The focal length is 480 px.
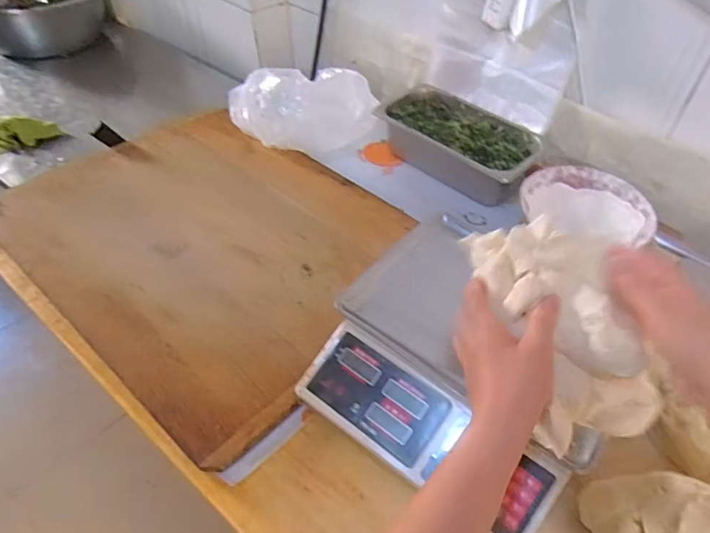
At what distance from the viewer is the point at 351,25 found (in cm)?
111.2

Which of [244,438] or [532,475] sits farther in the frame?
[244,438]

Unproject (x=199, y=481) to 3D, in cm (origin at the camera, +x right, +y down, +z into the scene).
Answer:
(-18.0, 25.0, 55.8)

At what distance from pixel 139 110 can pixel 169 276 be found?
634 millimetres

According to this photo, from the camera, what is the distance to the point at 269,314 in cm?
69.2

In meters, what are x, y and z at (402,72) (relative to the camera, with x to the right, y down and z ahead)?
(0.108, -0.425, 1.095)

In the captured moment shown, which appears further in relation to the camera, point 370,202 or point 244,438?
point 370,202

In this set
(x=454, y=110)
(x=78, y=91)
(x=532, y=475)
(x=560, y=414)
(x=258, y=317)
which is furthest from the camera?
(x=78, y=91)

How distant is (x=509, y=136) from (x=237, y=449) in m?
0.706

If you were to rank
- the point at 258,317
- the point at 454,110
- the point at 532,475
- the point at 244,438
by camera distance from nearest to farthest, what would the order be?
the point at 532,475 < the point at 244,438 < the point at 258,317 < the point at 454,110

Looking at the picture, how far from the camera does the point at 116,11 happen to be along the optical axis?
4.776ft

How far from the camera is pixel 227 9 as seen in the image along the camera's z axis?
1.214 metres

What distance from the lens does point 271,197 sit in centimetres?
85.5

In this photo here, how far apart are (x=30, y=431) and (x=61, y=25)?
1.243 meters

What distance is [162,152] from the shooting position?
0.939 metres

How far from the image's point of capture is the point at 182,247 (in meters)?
0.779

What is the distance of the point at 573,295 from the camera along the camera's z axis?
1.270 feet

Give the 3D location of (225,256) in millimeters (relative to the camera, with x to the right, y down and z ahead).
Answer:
(-197, -13, 767)

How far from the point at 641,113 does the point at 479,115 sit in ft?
0.928

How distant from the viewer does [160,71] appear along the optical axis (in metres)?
1.375

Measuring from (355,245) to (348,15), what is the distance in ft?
1.994

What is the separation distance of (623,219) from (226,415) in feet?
2.159

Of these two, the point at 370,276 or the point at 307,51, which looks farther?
the point at 307,51
